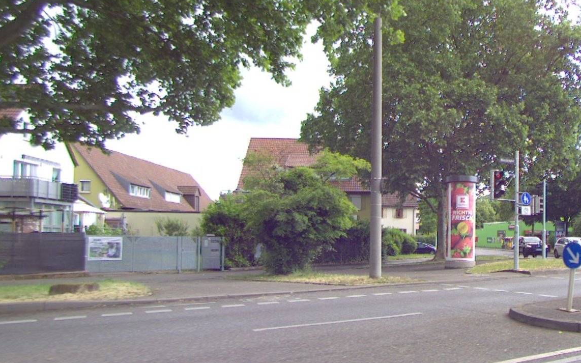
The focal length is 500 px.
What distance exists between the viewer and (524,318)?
23.0 ft

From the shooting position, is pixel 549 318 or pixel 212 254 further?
pixel 212 254

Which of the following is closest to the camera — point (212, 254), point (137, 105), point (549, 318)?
point (549, 318)

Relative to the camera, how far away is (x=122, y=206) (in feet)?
150

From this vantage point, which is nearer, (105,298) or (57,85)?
(105,298)

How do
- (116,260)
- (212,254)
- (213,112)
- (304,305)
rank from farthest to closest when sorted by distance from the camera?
(212,254), (116,260), (213,112), (304,305)

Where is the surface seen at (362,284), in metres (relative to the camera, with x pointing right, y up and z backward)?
(1.88, -2.58, -12.85)

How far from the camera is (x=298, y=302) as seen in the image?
376 inches

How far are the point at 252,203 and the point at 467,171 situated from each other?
10.2 m

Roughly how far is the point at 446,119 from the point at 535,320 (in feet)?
59.0

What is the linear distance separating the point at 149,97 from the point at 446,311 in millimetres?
13612

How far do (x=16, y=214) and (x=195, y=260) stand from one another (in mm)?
10296

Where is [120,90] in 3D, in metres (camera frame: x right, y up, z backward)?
(-4.89, 2.52, -16.00)

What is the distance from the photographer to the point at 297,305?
362 inches

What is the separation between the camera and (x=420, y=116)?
23.4 metres

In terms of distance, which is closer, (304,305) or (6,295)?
(304,305)

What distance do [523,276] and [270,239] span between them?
10.1m

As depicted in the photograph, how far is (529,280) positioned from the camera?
12490mm

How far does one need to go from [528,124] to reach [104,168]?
41525mm

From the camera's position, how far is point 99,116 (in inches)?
745

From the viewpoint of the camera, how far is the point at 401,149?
2563 cm

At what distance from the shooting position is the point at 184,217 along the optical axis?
145 ft

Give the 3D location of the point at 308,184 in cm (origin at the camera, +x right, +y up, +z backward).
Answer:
(77, -11, -2090)
